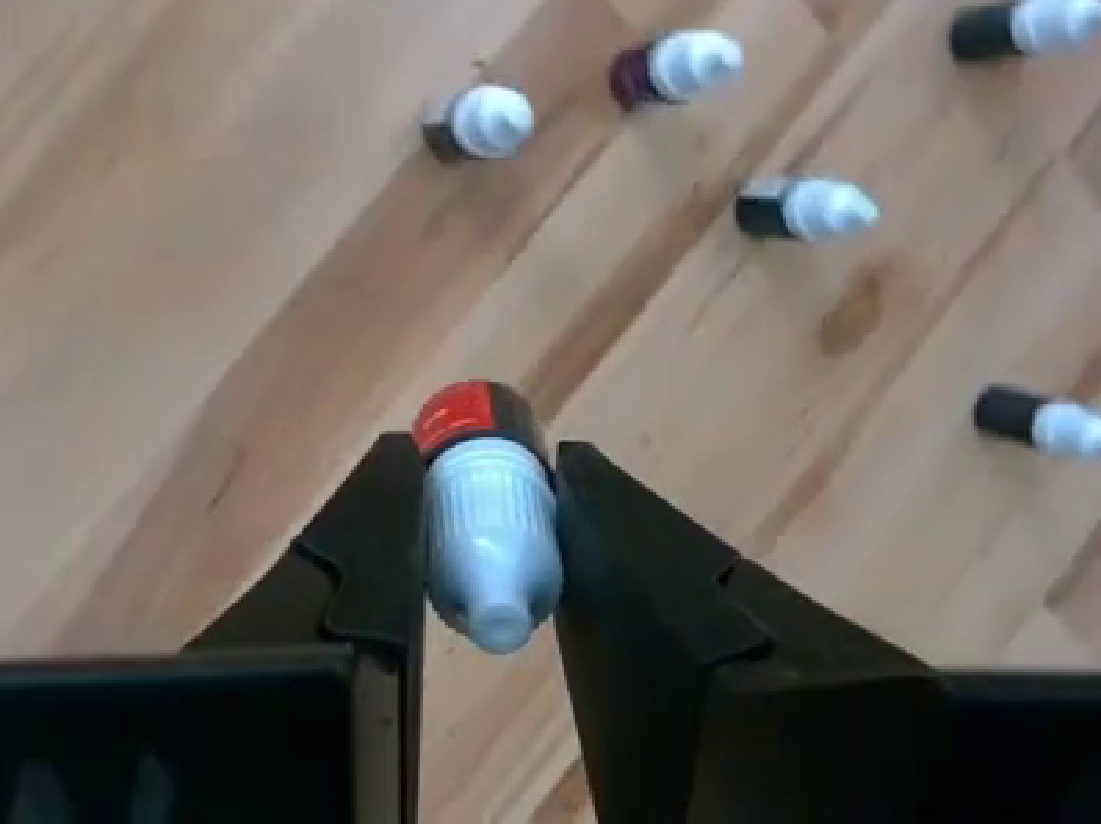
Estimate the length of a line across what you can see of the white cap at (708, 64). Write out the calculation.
Actual span ≈ 2.5 cm
Edges: (648, 64), (742, 64)
Span in the image = 742 − 648 = 94 px
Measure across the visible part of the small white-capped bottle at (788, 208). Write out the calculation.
Actual span ≈ 4.4 cm
Edges: (734, 208), (878, 208)
Span in the image = 878 − 734 = 144 px
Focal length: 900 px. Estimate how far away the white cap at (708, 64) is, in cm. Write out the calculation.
Depth = focal length × actual span / span in the image = 900 × 2.5 / 94 = 23.9 cm
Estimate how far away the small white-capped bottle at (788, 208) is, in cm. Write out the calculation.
Depth = focal length × actual span / span in the image = 900 × 4.4 / 144 = 27.5 cm
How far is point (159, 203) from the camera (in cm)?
23.4
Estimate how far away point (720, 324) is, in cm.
29.1
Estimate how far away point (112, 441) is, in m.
0.240
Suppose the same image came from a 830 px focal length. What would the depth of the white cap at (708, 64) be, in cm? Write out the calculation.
Depth = focal length × actual span / span in the image = 830 × 2.5 / 94 = 22.1 cm
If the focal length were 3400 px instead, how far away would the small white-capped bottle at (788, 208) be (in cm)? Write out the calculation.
Depth = focal length × actual span / span in the image = 3400 × 4.4 / 144 = 103.9 cm
